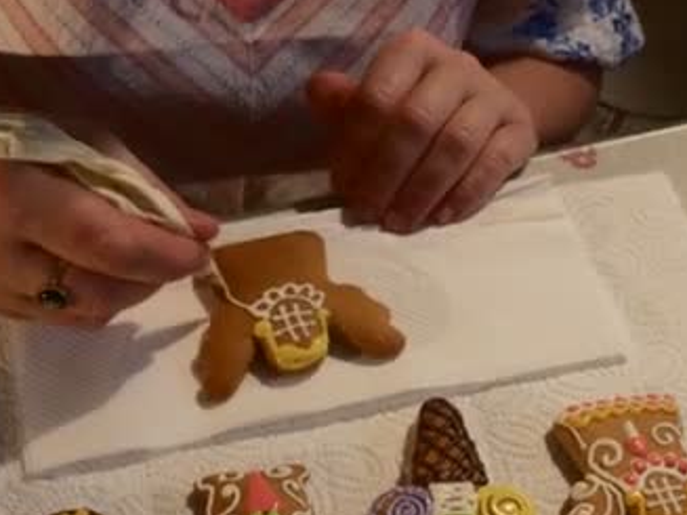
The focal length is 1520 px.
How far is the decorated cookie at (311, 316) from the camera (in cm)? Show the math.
Edge pixels: (193, 365), (390, 314)
True span: about 11.9 cm
Span in pixels = sqrt((390 - 193)^2 + (365 - 314)^2) = 203 px
Depth = focal length * true span / span in pixels = 1520 * 11.9 / 203 = 89.1 cm
